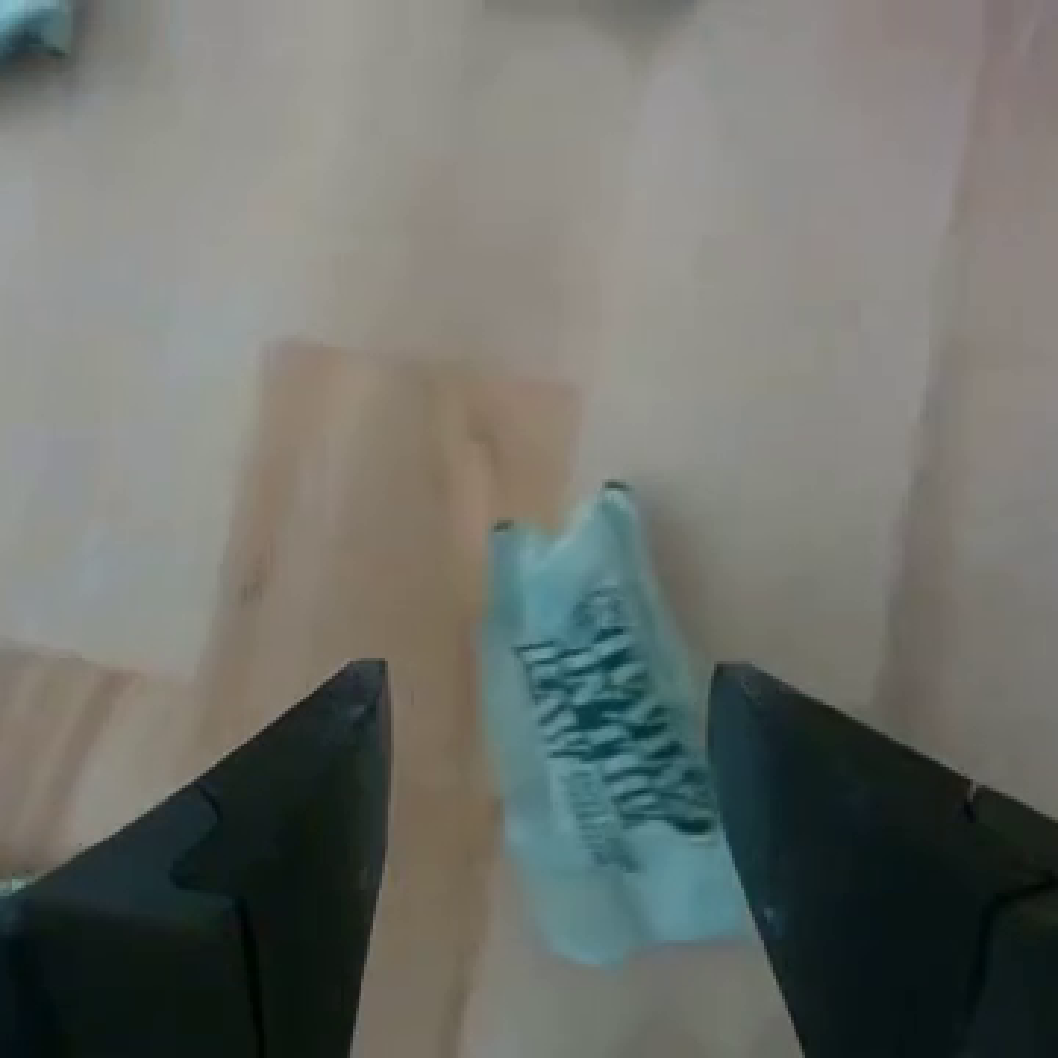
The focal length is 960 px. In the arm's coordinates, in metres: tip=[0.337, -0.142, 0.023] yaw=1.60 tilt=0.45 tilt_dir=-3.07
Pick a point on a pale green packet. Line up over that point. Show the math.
Pale green packet: pixel (592, 686)
Going straight down, the gripper lands at: (549, 697)
Offset right in the picture ≈ 0.006 m
Offset up in the picture ≈ 0.002 m
Picture right, in the arm's axes = (cos(yaw), sin(yaw)) = (cos(1.60), sin(1.60)) = (-0.029, 1.000)
Picture up, in the arm's axes = (-sin(yaw), cos(yaw)) = (-1.000, -0.029)
Move = offset right × picture right + offset up × picture up = 0.006 × (-0.029, 1.000) + 0.002 × (-1.000, -0.029) = (-0.002, 0.006) m
Goal = tip + move = (0.337, -0.142) + (-0.002, 0.006) = (0.335, -0.136) m
Length of the move = √((-0.002)² + 0.006²) = 0.006 m
Lined up before moving (within 0.02 m)? 0.006 < 0.02, so yes
